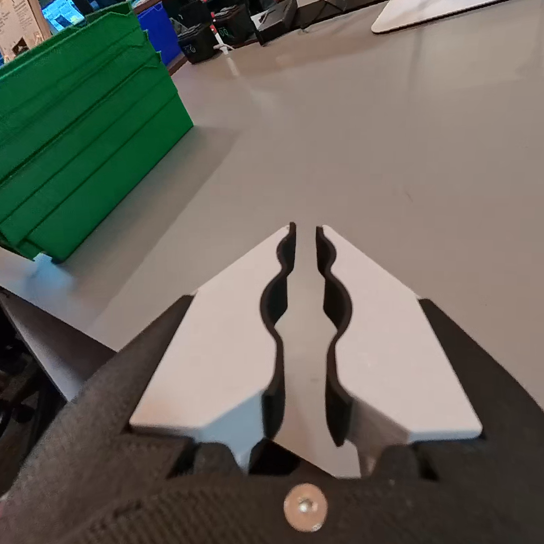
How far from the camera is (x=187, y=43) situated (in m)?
0.75

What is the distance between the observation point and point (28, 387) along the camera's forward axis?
4.889ft

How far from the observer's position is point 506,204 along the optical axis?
0.661ft

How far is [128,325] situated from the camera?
31.8cm

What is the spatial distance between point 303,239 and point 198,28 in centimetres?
68.0

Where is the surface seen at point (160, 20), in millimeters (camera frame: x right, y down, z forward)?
(-253, -594, 858)

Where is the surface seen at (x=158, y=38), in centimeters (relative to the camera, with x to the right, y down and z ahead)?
(-25.8, -55.4, 86.4)

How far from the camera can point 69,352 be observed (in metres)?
0.80

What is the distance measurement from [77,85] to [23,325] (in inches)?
19.91

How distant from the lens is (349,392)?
0.07 meters

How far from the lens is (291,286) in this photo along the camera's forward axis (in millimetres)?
251

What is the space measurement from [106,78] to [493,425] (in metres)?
0.52

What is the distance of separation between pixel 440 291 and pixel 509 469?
0.487ft

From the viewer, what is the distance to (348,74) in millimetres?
409

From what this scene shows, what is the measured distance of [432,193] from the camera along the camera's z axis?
236 mm

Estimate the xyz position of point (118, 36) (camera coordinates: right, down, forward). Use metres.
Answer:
(-0.178, -0.284, 0.443)
